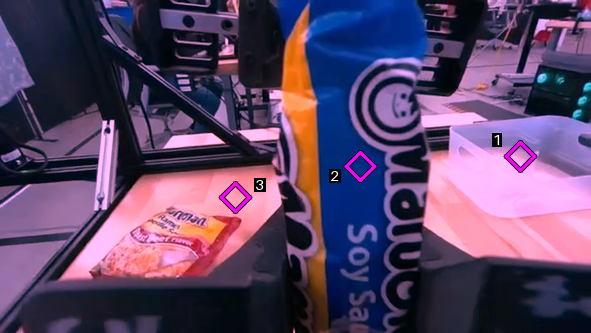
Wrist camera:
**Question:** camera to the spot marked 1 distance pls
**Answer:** 0.509 meters.

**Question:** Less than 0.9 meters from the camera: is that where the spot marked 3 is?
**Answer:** Yes.

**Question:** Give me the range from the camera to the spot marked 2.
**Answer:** 0.060 meters.

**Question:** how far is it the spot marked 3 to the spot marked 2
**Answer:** 0.425 meters.

